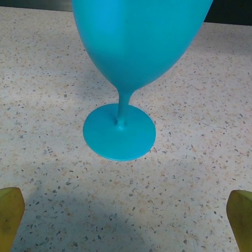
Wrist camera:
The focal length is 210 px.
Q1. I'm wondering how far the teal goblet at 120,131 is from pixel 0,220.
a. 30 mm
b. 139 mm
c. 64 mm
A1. b. 139 mm

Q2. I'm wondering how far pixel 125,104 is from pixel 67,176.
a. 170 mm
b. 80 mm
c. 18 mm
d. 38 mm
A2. b. 80 mm

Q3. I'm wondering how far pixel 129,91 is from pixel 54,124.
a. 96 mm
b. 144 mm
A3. a. 96 mm

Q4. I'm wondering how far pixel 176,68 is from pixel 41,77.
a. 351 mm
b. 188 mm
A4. b. 188 mm

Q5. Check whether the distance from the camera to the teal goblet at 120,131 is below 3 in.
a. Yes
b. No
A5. b. No

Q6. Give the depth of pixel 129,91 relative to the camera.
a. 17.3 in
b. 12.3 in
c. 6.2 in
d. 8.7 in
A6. c. 6.2 in

